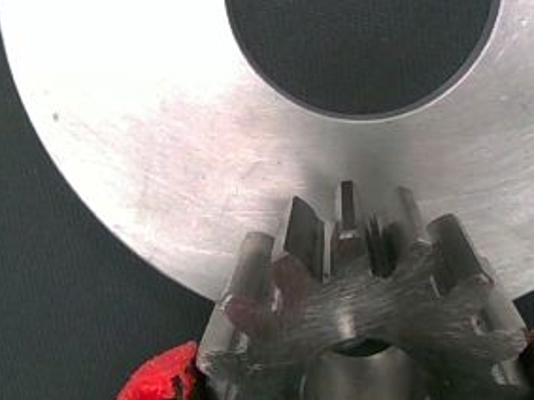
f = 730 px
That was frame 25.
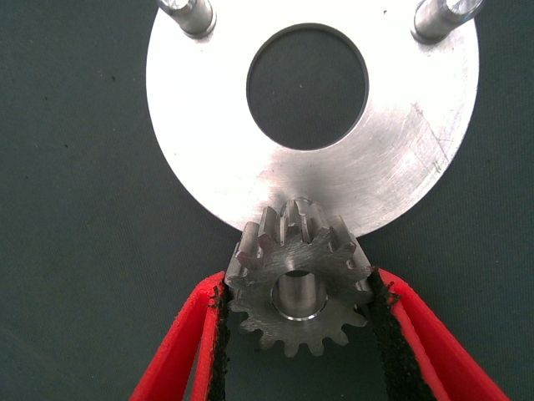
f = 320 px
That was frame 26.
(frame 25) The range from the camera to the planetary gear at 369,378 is 10 cm.
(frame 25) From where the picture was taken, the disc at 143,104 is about 14 cm away.
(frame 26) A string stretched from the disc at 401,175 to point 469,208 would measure 4 cm.
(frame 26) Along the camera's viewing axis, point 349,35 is 12 cm out.
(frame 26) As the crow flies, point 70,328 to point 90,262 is 4 cm.
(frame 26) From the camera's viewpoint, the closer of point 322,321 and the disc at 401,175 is point 322,321.
